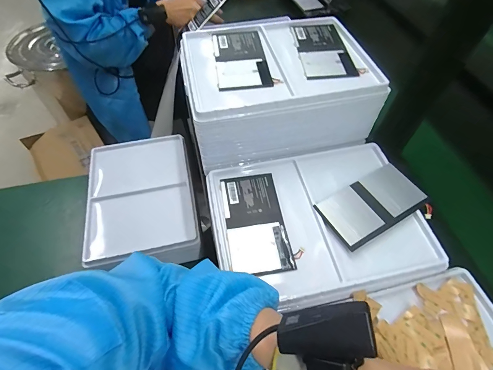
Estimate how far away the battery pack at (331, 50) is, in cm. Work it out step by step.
Edges: (291, 26), (366, 71)
Real size ≈ 16.5 cm
Size in pixels = √((366 − 291)² + (71 − 26)²) = 87 px
Focal length ≈ 290 px
Depth = focal length × real size / size in pixels = 290 × 16.5 / 87 = 55.0 cm
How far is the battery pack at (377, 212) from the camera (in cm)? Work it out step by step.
Edges: (331, 229), (409, 179)
Real size ≈ 15.1 cm
Size in pixels = √((409 − 331)² + (229 − 179)²) = 93 px
Depth = focal length × real size / size in pixels = 290 × 15.1 / 93 = 47.1 cm
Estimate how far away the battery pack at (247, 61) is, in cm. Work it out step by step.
Edges: (217, 81), (282, 81)
Real size ≈ 11.8 cm
Size in pixels = 282 − 217 = 65 px
Depth = focal length × real size / size in pixels = 290 × 11.8 / 65 = 52.6 cm
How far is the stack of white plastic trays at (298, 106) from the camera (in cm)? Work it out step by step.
Edges: (190, 118), (388, 79)
Real size ≈ 39.4 cm
Size in pixels = √((388 − 190)² + (118 − 79)²) = 202 px
Depth = focal length × real size / size in pixels = 290 × 39.4 / 202 = 56.6 cm
